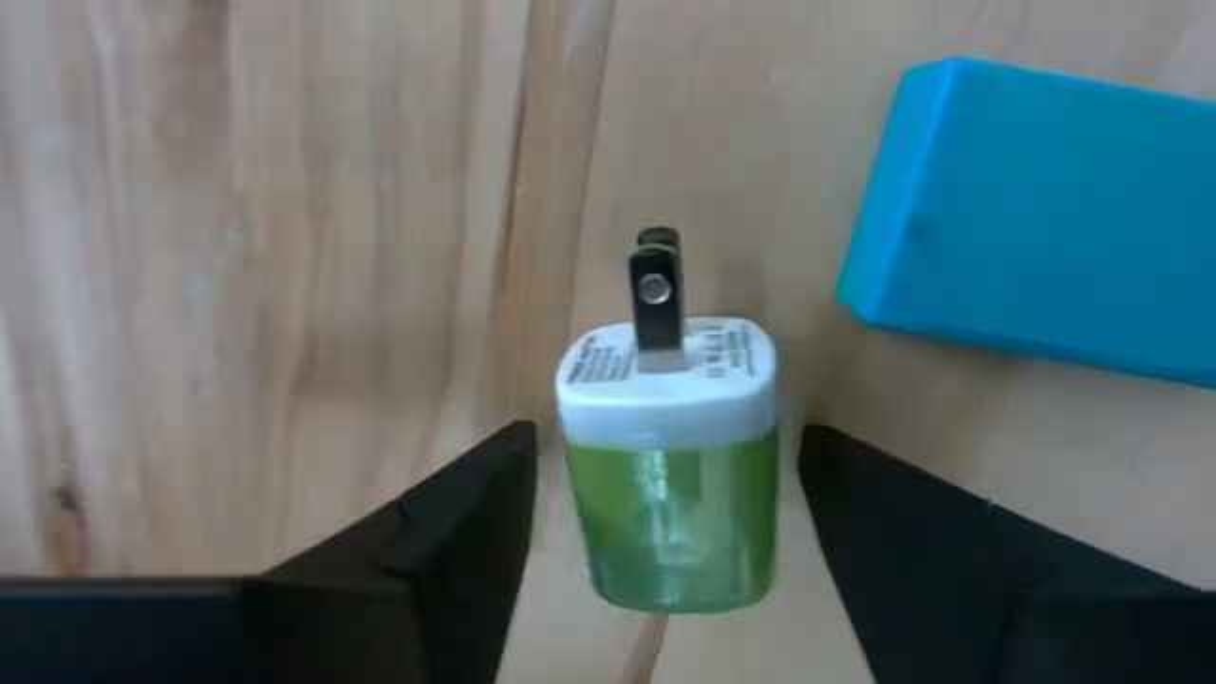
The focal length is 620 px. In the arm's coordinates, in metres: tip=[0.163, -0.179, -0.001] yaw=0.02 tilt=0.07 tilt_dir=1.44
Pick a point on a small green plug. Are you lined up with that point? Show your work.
Small green plug: at (669, 466)
Going straight down, the gripper lands at: (669, 454)
Error right in the image ≈ -0.003 m
Error up in the image ≈ 0.014 m
Image right, in the arm's axes = (cos(yaw), sin(yaw)) = (cos(0.02), sin(0.02)) = (1.000, 0.020)
Image up, in the arm's axes = (-sin(yaw), cos(yaw)) = (-0.020, 1.000)
Move = error right × image right + error up × image up = -0.003 × (1.000, 0.020) + 0.014 × (-0.020, 1.000) = (-0.003, 0.014) m
New position = tip + move = (0.163, -0.179) + (-0.003, 0.014) = (0.160, -0.165) m
Distance to move = √((-0.003)² + 0.014²) = 0.014 m
Lined up (within 0.02 m)? 0.014 < 0.02, so yes
